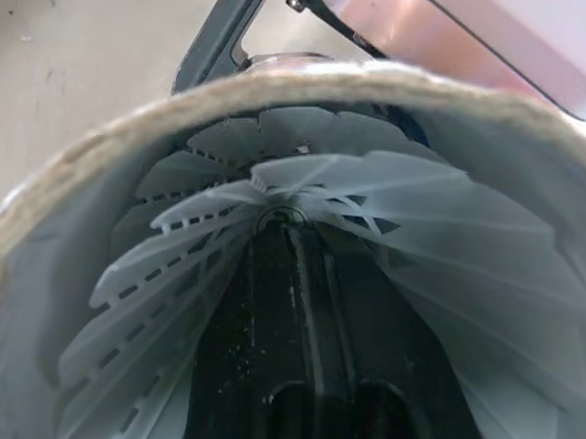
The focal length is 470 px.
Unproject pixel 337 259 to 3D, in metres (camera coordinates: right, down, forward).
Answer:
(0.007, 0.006, 0.072)

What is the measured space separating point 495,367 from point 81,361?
60 mm

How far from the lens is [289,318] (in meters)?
0.06

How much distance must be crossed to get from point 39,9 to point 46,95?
3.0 cm

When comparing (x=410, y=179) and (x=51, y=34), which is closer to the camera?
(x=410, y=179)

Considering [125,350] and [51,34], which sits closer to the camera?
[125,350]

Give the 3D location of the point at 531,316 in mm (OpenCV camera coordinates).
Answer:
(33, 14, 69)

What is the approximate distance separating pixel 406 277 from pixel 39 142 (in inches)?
5.08

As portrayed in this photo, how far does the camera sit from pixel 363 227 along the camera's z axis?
0.09 m

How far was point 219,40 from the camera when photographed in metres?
0.10

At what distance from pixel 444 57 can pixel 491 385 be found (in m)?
0.05

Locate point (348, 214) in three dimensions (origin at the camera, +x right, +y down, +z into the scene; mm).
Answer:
(10, -1, 89)

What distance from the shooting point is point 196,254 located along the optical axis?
79 millimetres

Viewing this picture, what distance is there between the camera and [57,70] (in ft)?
0.50

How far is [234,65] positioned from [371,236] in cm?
5.2

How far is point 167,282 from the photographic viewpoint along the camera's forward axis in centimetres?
7.4

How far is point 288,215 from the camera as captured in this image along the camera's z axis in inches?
3.72

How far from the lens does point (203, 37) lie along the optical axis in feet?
0.34

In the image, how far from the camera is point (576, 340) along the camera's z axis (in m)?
0.07

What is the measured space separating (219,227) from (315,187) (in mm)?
19
